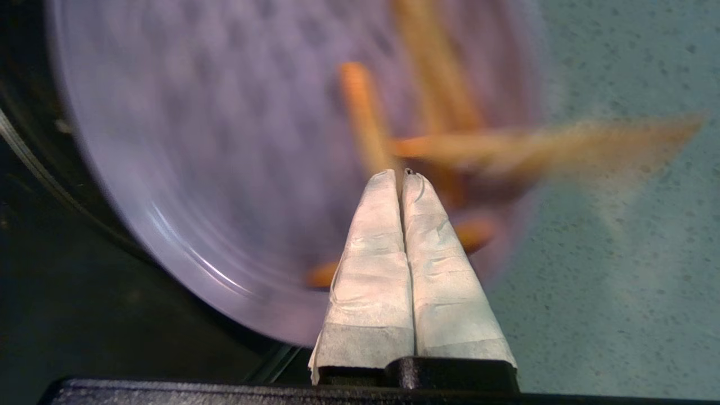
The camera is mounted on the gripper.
<question>what is distance of point <137, 342> to the camera
Roughly is fine. Reply in plain English.</question>
<answer>About 25 cm.</answer>
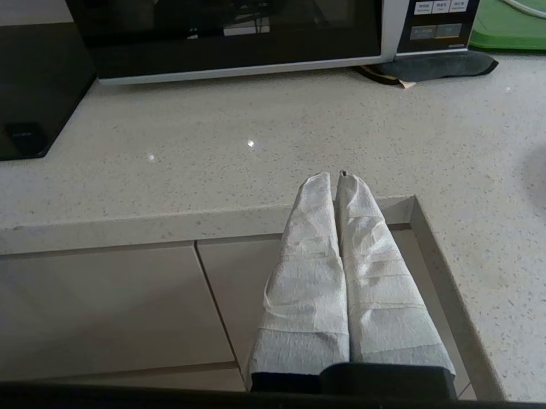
<question>what is distance of point <47, 194> to the camera
Roughly is fine. Reply in plain English.</question>
<answer>About 38 cm.</answer>
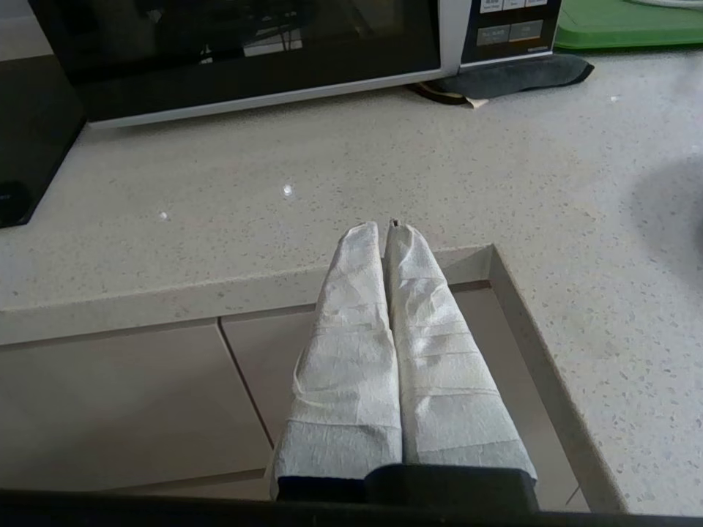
<question>what is distance of the microwave at <244, 52> to the camera
Roughly is fine. Reply in plain English.</question>
<answer>About 43 cm.</answer>
